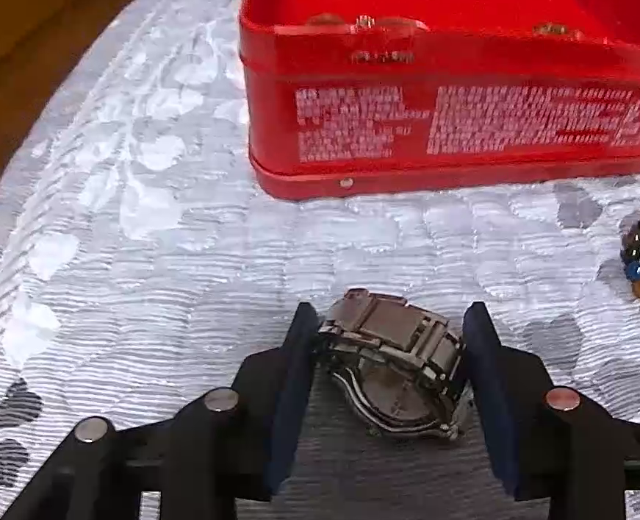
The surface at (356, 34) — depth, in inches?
4.3 in
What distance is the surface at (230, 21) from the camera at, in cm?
24.1 cm
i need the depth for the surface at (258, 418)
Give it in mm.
81 mm
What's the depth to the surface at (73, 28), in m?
1.149 m
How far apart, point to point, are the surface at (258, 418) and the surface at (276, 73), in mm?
90 mm
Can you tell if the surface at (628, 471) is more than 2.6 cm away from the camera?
Yes
